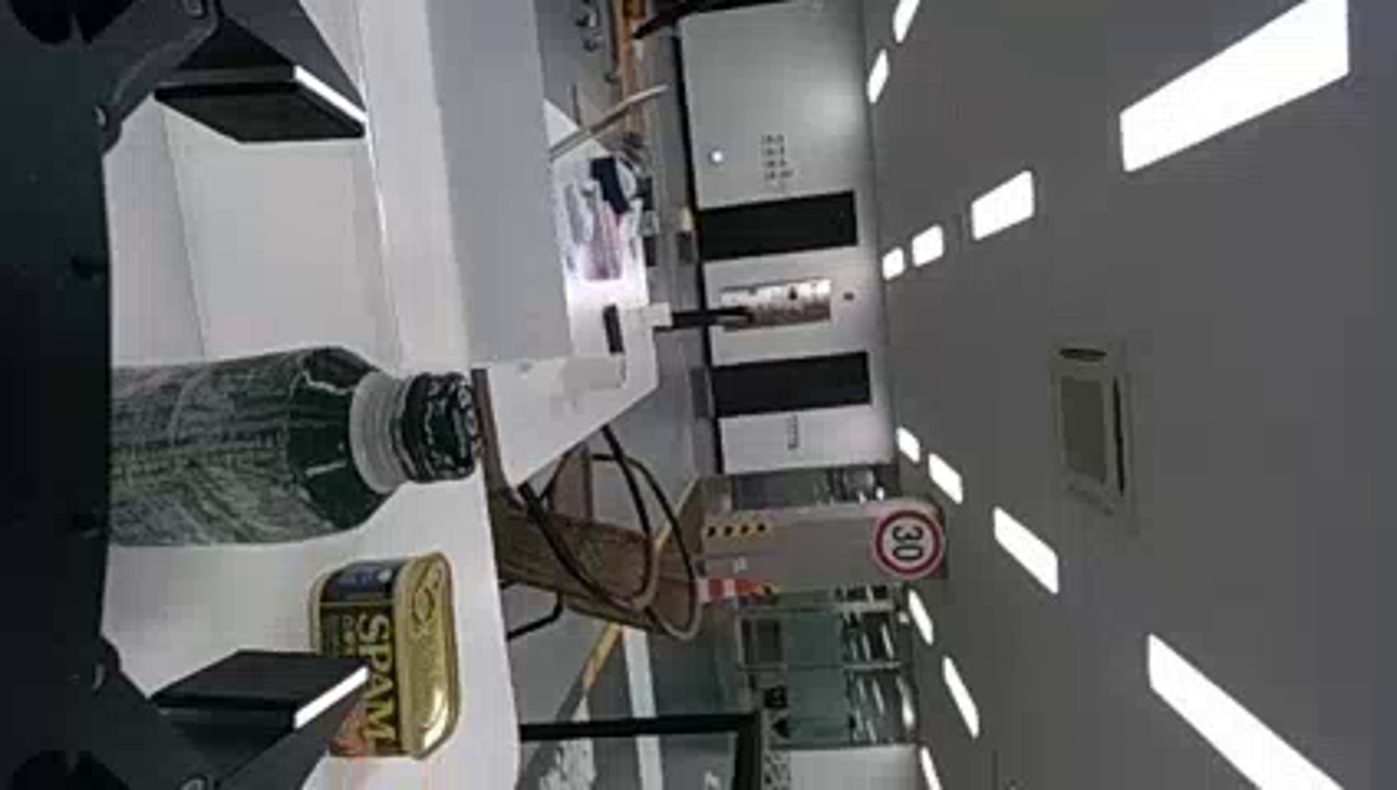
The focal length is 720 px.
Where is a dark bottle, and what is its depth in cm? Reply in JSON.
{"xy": [275, 442], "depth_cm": 22.4}
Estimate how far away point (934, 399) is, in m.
7.808
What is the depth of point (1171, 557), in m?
3.113
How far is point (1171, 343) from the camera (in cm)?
299.1
